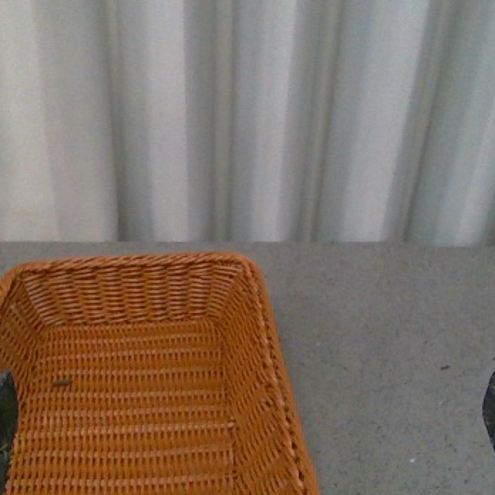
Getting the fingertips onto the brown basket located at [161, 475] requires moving 31 millimeters left, 266 millimeters down and 195 millimeters forward.
